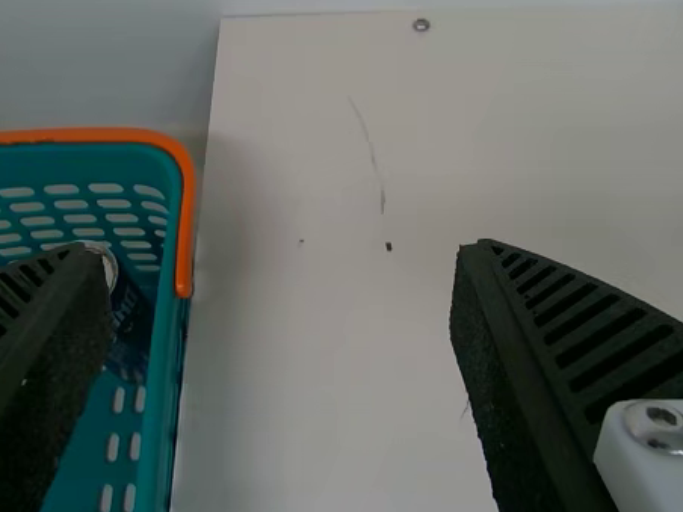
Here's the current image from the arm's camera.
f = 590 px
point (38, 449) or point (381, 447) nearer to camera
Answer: point (38, 449)
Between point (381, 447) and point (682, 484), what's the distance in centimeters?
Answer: 28.7
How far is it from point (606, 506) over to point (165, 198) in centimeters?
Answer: 37.9
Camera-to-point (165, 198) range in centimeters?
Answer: 40.8
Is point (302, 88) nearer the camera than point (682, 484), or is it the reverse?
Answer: point (682, 484)
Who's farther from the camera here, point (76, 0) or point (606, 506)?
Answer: point (76, 0)
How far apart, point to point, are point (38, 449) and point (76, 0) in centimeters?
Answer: 47.3
